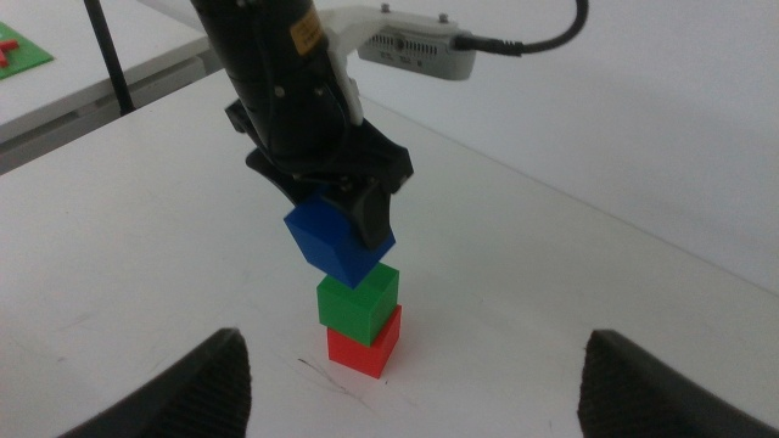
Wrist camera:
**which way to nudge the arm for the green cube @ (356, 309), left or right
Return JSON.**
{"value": "left"}

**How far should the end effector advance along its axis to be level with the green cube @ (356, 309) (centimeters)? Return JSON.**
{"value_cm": 27.0}

